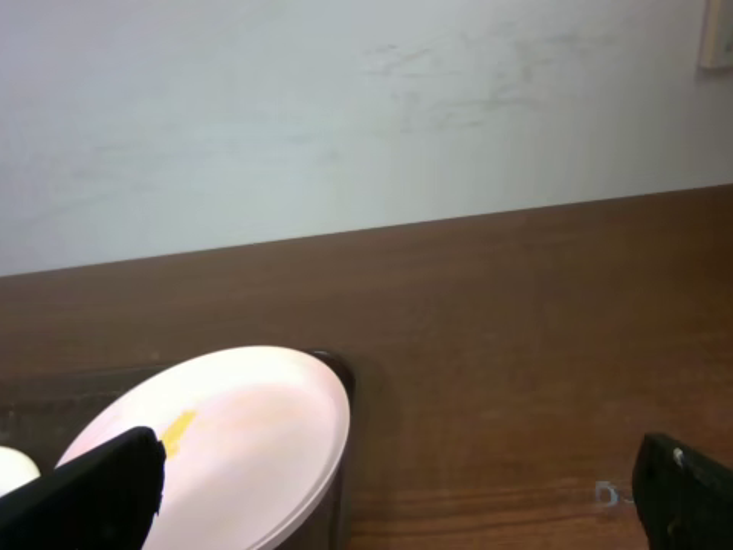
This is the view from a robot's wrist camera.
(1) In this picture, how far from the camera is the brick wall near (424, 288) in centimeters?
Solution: Not visible.
(2) Point to a pale wall, then give the depth in centimeters.
Solution: (371, 122), 57.9 cm
(3) How far does the spot at (264, 242) lie from the point of view of this shot in centimeters?
Solution: 65.2 cm.
(4) What's the distance to the spot at (500, 240) from the camera position in centimeters?
Solution: 55.1 cm.
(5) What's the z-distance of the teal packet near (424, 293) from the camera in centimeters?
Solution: No teal packet visible.
